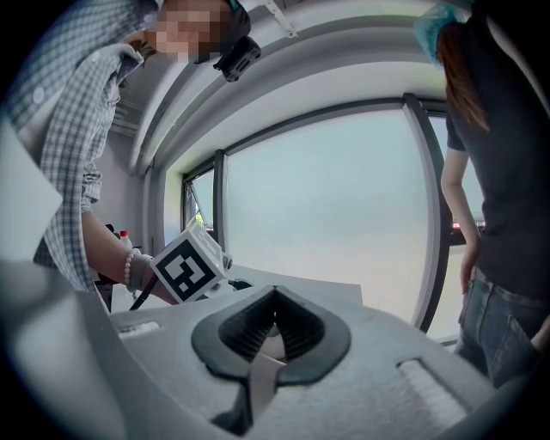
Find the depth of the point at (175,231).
That's 158.5 cm.
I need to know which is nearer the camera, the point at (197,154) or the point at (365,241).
The point at (365,241) is nearer.
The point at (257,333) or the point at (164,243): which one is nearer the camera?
The point at (257,333) is closer.
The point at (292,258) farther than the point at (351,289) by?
The point at (292,258) is farther by 54.0 cm.
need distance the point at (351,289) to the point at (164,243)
About 210.0 cm, straight-line.
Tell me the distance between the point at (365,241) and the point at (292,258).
Straight line: 50.9 cm.
